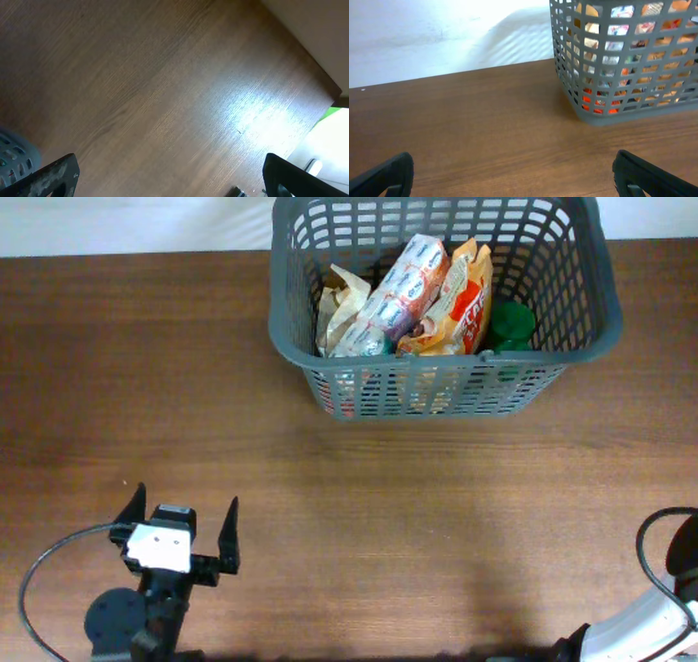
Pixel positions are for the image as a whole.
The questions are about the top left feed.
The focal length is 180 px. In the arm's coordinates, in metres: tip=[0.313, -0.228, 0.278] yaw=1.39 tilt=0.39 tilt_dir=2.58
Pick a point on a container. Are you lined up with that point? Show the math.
Container: pixel (13, 156)
Where the gripper would land: (153, 105)
Offset right in the image ~ -0.225 m
Offset up in the image ~ -0.072 m
Image right, in the arm's axes = (cos(yaw), sin(yaw)) = (cos(1.39), sin(1.39)) = (0.180, 0.984)
Image up, in the arm's axes = (-sin(yaw), cos(yaw)) = (-0.984, 0.180)
Move = offset right * image right + offset up * image up = -0.225 * (0.180, 0.984) + (-0.072) * (-0.984, 0.180) = (0.030, -0.234) m
Target = tip + move = (0.313, -0.228) + (0.030, -0.234) = (0.343, -0.462) m
Length of the move = sqrt(0.030**2 + (-0.234)**2) = 0.236 m
Lined up (within 0.02 m)? 0.236 >= 0.02, so no
